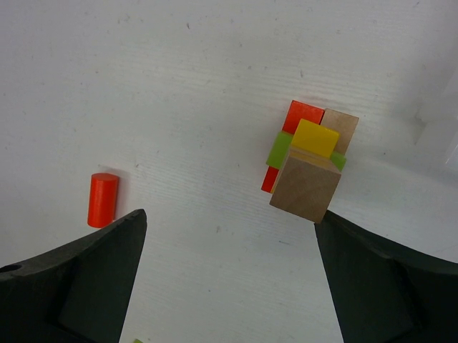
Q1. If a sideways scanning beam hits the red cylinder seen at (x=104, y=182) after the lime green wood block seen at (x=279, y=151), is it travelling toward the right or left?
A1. left

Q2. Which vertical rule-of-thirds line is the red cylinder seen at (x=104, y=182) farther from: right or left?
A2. right

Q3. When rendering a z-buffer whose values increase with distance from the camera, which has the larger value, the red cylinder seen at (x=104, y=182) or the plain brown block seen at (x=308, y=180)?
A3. the red cylinder

